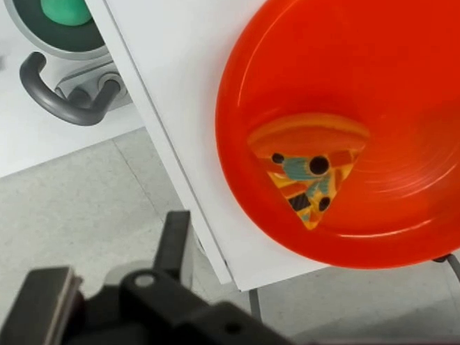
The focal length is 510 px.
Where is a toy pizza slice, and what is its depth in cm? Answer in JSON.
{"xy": [307, 146], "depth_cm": 27.2}
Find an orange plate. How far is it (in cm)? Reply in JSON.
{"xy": [406, 39], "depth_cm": 26.5}
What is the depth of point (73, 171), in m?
1.261
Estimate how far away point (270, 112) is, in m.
0.283
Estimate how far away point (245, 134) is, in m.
0.286
